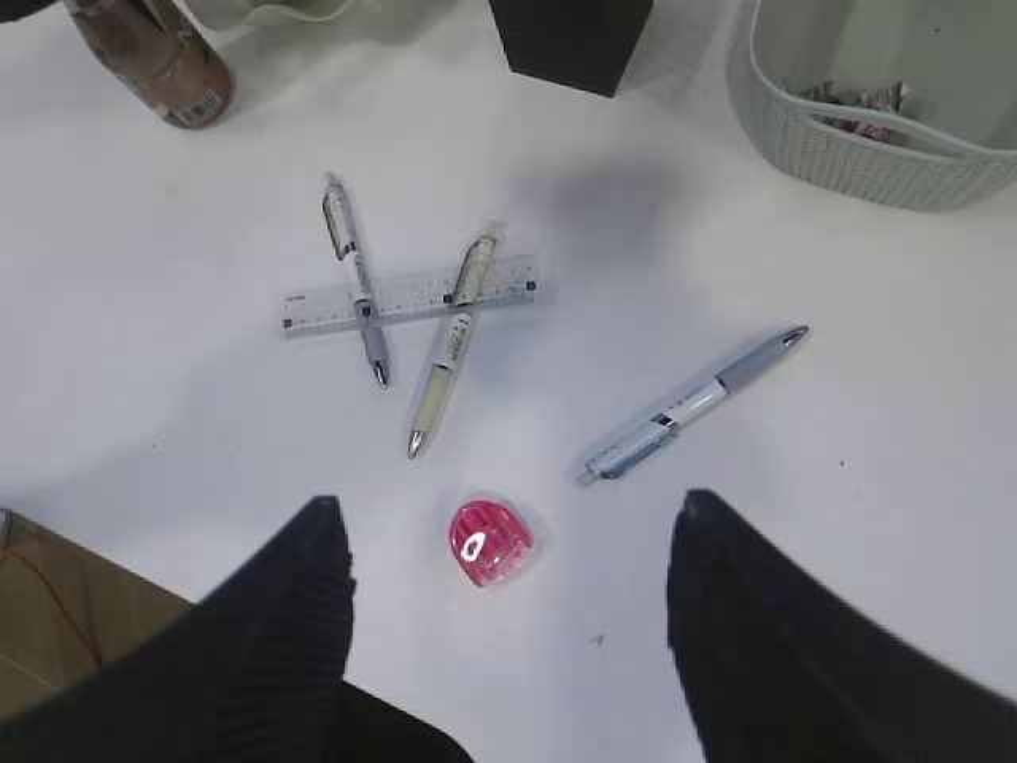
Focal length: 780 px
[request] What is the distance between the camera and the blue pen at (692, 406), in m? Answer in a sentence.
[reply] In this image, the depth of the blue pen at (692, 406) is roughly 0.411 m.
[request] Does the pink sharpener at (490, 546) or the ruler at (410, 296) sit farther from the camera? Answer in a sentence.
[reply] Between the ruler at (410, 296) and the pink sharpener at (490, 546), the one that lies farther from the camera is the ruler.
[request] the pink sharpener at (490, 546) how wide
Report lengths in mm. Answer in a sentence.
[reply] Edge to edge, the pink sharpener at (490, 546) spans 39 mm.
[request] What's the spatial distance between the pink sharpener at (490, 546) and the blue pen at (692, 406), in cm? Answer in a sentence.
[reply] From the pink sharpener at (490, 546) to the blue pen at (692, 406) it is 12.8 cm.
